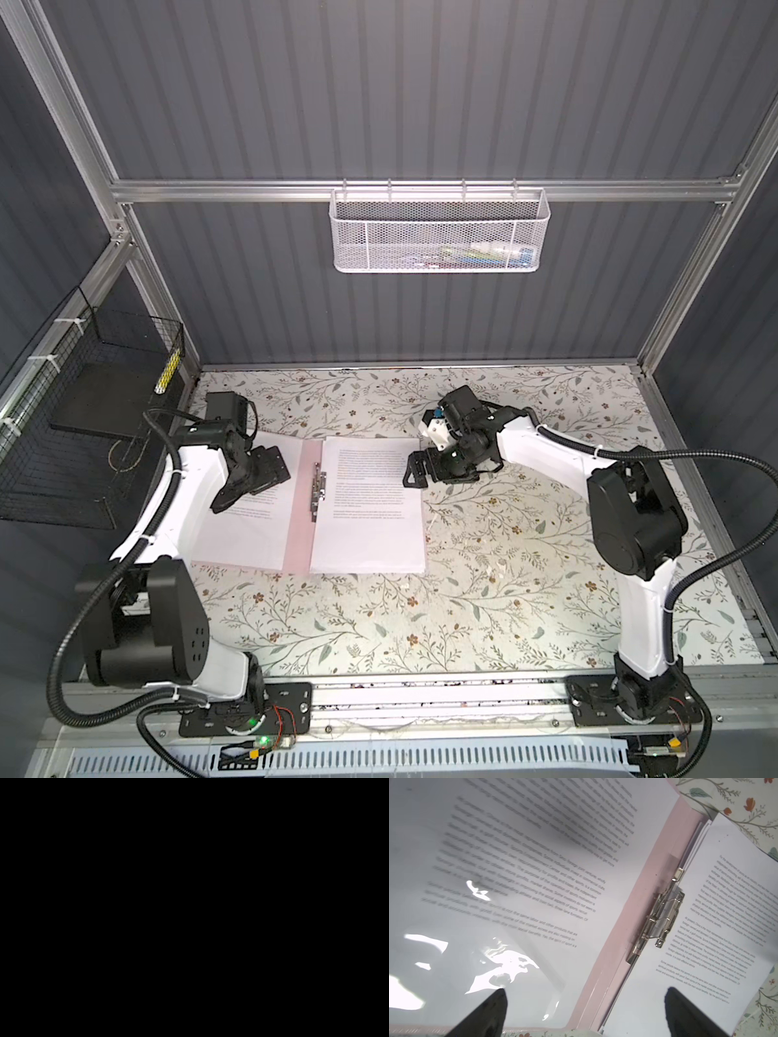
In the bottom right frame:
the metal clip @ (660, 916) lateral side - right
axial distance tip to the metal clip @ (660, 916) - 11.6 centimetres
